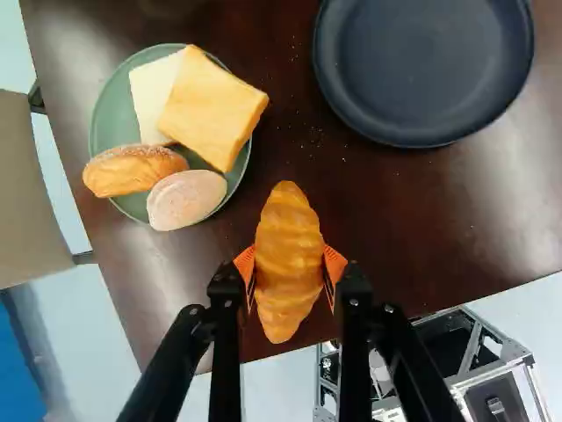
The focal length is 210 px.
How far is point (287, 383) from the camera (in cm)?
112.7
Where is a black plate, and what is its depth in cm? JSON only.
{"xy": [416, 74], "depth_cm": 25.7}
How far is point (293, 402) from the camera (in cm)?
113.4
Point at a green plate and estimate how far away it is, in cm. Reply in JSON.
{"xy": [114, 127], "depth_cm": 31.6}
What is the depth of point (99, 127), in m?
0.312
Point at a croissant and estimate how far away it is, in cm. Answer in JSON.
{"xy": [290, 242], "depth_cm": 15.8}
